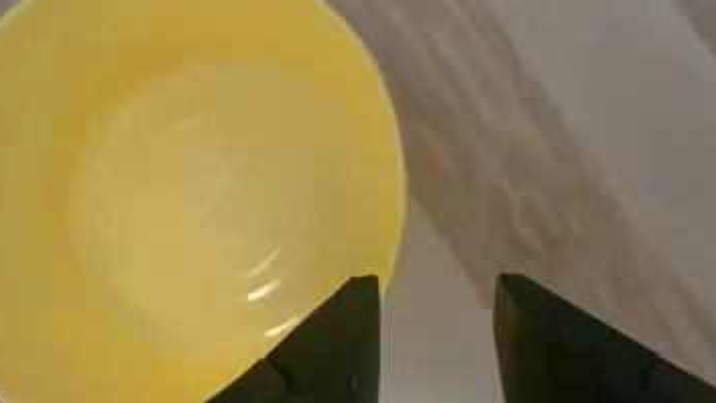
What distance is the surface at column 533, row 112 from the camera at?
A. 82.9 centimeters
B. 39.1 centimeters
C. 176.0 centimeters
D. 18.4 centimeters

D

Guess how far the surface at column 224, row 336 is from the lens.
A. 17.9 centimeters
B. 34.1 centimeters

A

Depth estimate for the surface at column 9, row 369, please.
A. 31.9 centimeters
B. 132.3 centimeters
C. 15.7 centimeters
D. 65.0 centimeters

C

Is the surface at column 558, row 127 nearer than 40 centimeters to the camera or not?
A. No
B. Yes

B

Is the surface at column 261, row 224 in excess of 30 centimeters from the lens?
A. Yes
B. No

B

